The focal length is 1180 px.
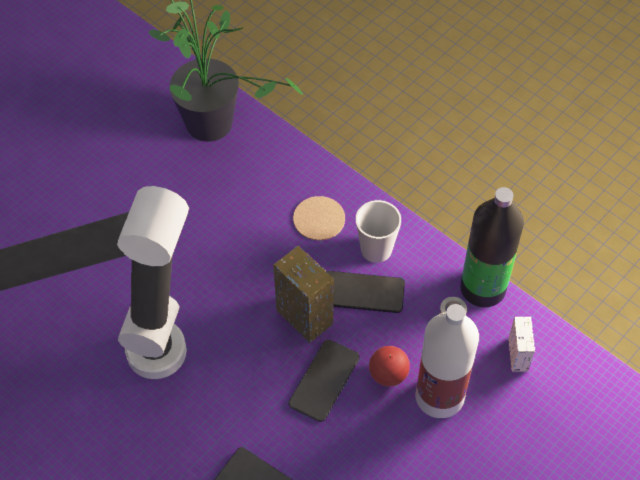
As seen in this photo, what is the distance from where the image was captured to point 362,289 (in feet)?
7.305

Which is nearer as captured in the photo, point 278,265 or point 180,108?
point 278,265

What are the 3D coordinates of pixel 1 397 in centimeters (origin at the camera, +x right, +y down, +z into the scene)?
(-57.4, 28.4, 212.0)

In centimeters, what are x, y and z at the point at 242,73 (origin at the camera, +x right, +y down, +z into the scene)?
(-22.4, -48.1, 339.8)

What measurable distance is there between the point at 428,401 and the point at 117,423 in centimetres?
55.3

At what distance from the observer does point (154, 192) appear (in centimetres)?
176.4

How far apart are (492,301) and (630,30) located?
1593 millimetres

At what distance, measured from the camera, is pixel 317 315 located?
2.112 metres

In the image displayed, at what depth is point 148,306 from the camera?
1.942 metres

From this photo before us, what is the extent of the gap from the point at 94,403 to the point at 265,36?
1647 mm

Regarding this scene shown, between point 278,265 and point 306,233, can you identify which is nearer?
point 278,265

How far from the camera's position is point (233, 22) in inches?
137.93

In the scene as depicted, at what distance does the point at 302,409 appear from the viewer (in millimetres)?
2096

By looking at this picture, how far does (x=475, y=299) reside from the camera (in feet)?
7.212

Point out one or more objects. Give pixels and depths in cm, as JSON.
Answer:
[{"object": "box", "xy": [304, 293], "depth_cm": 203.7}, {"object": "bottle", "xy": [446, 362], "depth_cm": 190.9}]

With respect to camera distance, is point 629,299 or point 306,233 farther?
point 629,299

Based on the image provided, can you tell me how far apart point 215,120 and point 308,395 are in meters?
0.601

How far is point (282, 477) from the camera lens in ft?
6.640
